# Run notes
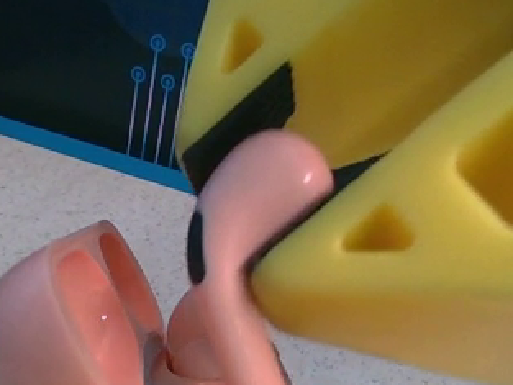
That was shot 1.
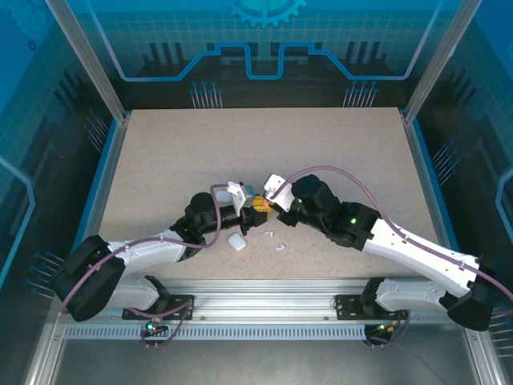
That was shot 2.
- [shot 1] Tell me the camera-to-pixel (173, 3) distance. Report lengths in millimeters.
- 695 mm
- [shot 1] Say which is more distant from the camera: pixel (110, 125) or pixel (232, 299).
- pixel (110, 125)
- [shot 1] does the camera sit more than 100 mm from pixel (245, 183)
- nope
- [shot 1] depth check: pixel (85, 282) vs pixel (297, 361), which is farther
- pixel (297, 361)
